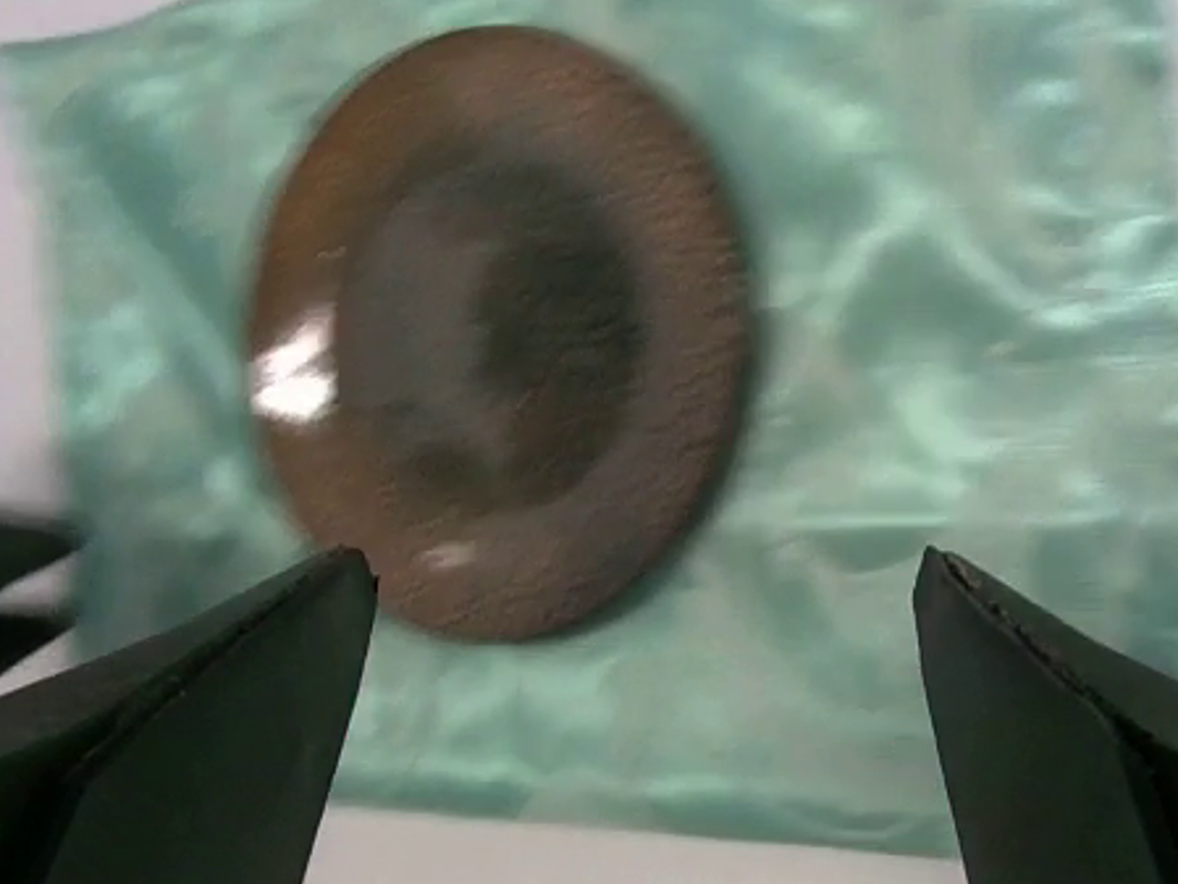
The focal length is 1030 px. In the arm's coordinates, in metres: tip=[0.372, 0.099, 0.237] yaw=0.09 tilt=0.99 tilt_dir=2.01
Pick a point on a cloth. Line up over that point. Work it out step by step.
Cloth: at (898, 11)
Where the gripper would land: (965, 522)
Offset right in the picture ≈ -0.021 m
Offset up in the picture ≈ 0.174 m
Picture right, in the arm's axes = (cos(yaw), sin(yaw)) = (cos(0.09), sin(0.09)) = (0.996, 0.090)
Picture up, in the arm's axes = (-sin(yaw), cos(yaw)) = (-0.090, 0.996)
Move = offset right × picture right + offset up × picture up = -0.021 × (0.996, 0.090) + 0.174 × (-0.090, 0.996) = (-0.037, 0.171) m
New position = tip + move = (0.372, 0.099) + (-0.037, 0.171) = (0.335, 0.270) m
Distance to move = √((-0.037)² + 0.171²) = 0.175 m
Lined up to begin with (within 0.02 m)? 0.175 ≥ 0.02, so no
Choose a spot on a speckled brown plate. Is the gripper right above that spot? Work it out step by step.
Speckled brown plate: at (502, 321)
Where the gripper would land: (965, 522)
Offset right in the picture ≈ -0.186 m
Offset up in the picture ≈ 0.077 m
Picture right, in the arm's axes = (cos(yaw), sin(yaw)) = (cos(0.09), sin(0.09)) = (0.996, 0.090)
Picture up, in the arm's axes = (-sin(yaw), cos(yaw)) = (-0.090, 0.996)
Move = offset right × picture right + offset up × picture up = -0.186 × (0.996, 0.090) + 0.077 × (-0.090, 0.996) = (-0.192, 0.060) m
New position = tip + move = (0.372, 0.099) + (-0.192, 0.060) = (0.180, 0.159) m
Distance to move = √((-0.192)² + 0.060²) = 0.201 m
Lined up (within 0.02 m)? 0.201 ≥ 0.02, so no
